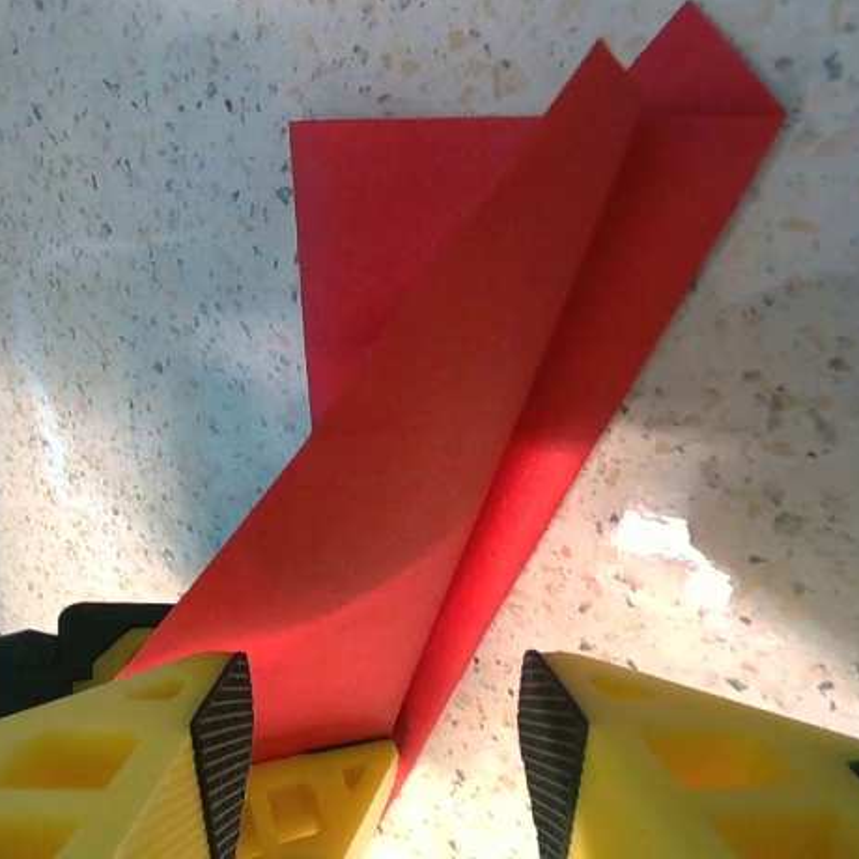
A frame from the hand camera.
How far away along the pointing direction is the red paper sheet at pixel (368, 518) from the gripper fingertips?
The forward offset of the red paper sheet at pixel (368, 518) from the gripper's fingertips along the gripper's pointing direction is 2.8 cm.
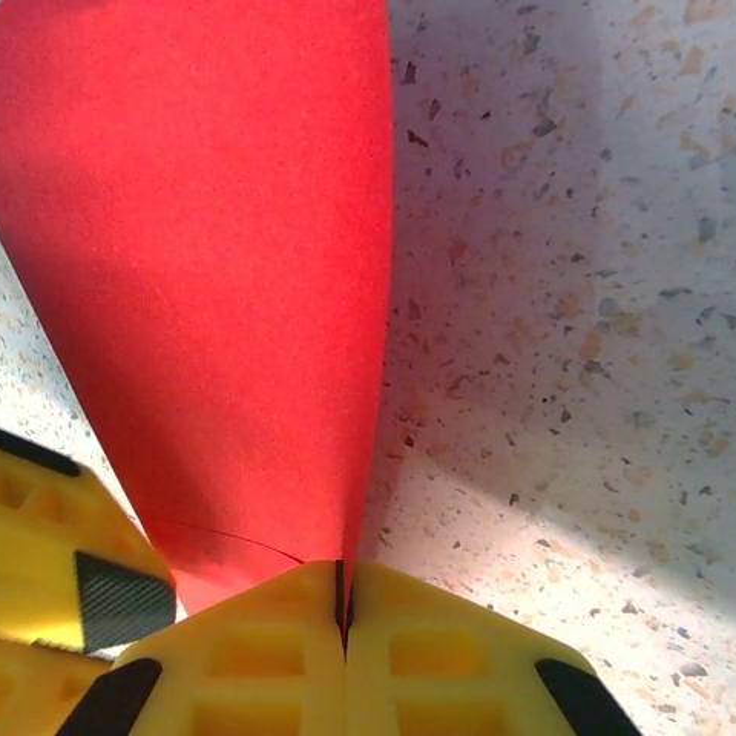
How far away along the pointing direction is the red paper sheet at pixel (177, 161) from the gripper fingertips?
The forward offset of the red paper sheet at pixel (177, 161) from the gripper's fingertips along the gripper's pointing direction is 4.9 cm.
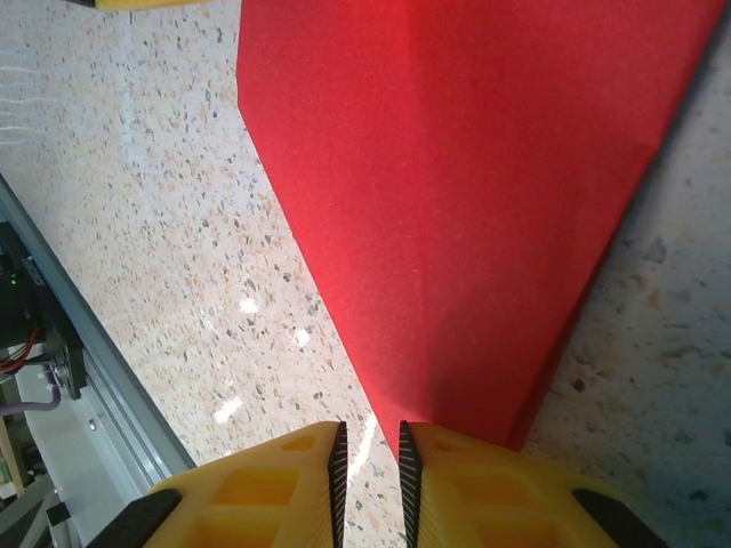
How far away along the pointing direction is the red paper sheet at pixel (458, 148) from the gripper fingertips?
The forward offset of the red paper sheet at pixel (458, 148) from the gripper's fingertips along the gripper's pointing direction is 1.1 cm.
